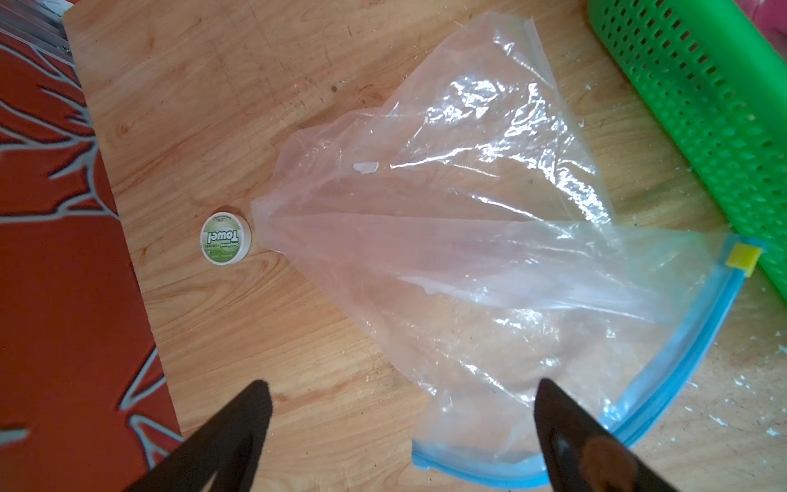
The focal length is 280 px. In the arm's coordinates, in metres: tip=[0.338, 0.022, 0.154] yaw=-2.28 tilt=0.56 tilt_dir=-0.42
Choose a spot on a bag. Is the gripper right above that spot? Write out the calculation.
Bag: at (435, 207)
Going straight down, the gripper lands at: (428, 314)
Error right in the image ≈ 0.008 m
Error up in the image ≈ 0.083 m
Image right, in the arm's axes = (cos(yaw), sin(yaw)) = (cos(-2.28), sin(-2.28)) = (-0.651, -0.759)
Image up, in the arm's axes = (-sin(yaw), cos(yaw)) = (0.759, -0.651)
Move = error right * image right + error up * image up = 0.008 * (-0.651, -0.759) + 0.083 * (0.759, -0.651) = (0.058, -0.060) m
Goal = tip + move = (0.338, 0.022) + (0.058, -0.060) = (0.396, -0.038) m
Length of the move = sqrt(0.058^2 + (-0.060)^2) = 0.083 m
Lined up (within 0.02 m)? 0.083 >= 0.02, so no
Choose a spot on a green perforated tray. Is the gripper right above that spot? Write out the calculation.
Green perforated tray: at (703, 67)
Going straight down, the gripper lands at: (428, 314)
Error right in the image ≈ 0.152 m
Error up in the image ≈ 0.137 m
Image right, in the arm's axes = (cos(yaw), sin(yaw)) = (cos(-2.28), sin(-2.28)) = (-0.651, -0.759)
Image up, in the arm's axes = (-sin(yaw), cos(yaw)) = (0.759, -0.651)
Move = error right * image right + error up * image up = 0.152 * (-0.651, -0.759) + 0.137 * (0.759, -0.651) = (0.005, -0.205) m
Goal = tip + move = (0.338, 0.022) + (0.005, -0.205) = (0.343, -0.183) m
Length of the move = sqrt(0.005^2 + (-0.205)^2) = 0.205 m
Lined up (within 0.02 m)? 0.205 >= 0.02, so no
